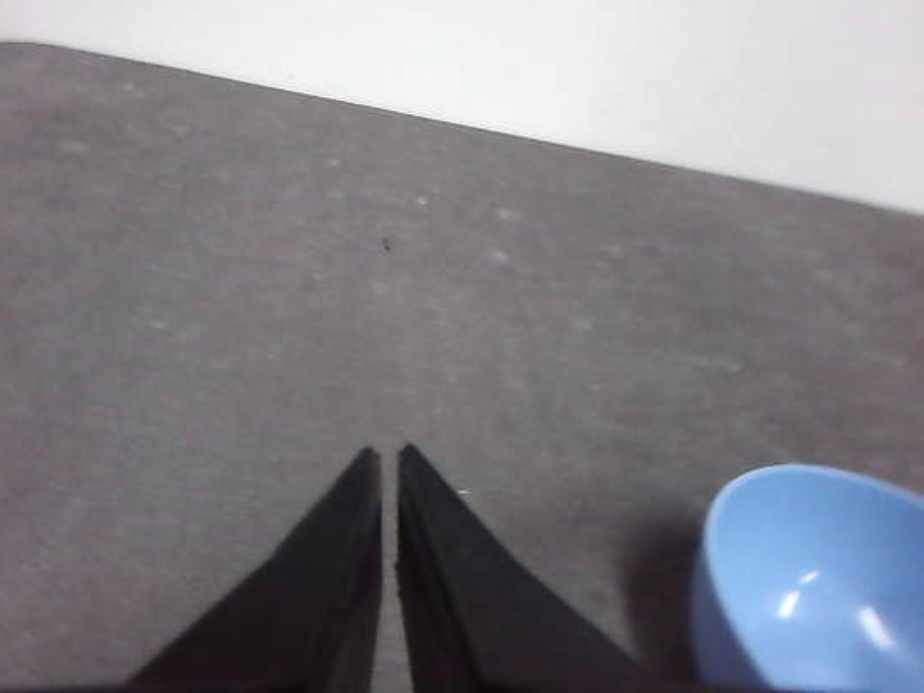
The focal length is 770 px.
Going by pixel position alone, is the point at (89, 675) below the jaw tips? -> yes
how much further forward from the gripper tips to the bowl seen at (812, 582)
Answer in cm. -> 13 centimetres
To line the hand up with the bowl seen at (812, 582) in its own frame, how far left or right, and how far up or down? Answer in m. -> right: 0.16 metres; down: 0.13 metres
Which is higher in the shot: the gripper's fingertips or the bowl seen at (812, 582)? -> the gripper's fingertips
